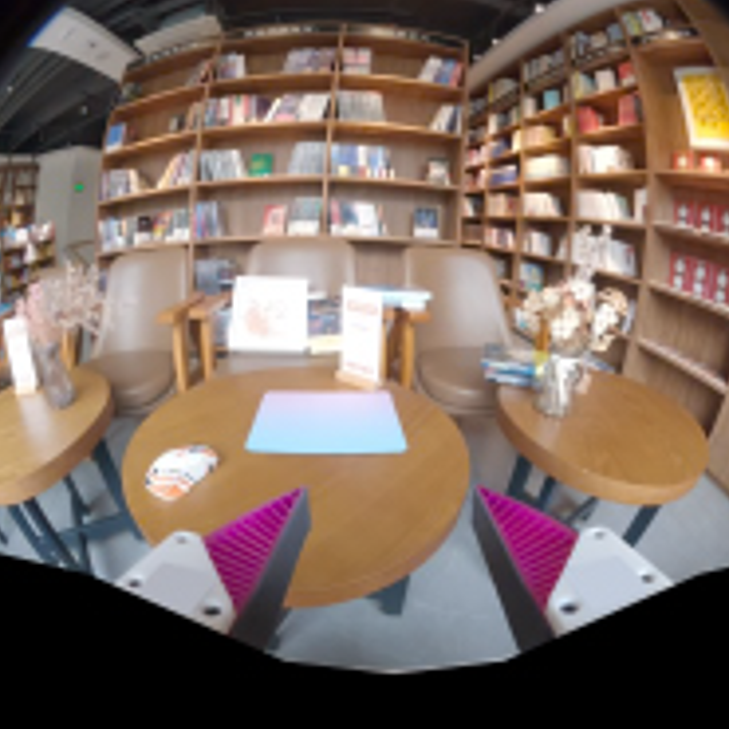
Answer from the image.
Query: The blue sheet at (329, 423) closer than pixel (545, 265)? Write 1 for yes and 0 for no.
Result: 1
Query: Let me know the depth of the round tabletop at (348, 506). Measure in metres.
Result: 0.420m
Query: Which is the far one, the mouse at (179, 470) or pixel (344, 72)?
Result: pixel (344, 72)
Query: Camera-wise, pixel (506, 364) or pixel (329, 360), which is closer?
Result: pixel (506, 364)
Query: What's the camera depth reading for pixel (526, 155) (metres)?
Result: 2.587m
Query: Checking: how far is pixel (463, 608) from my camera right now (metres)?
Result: 0.688m
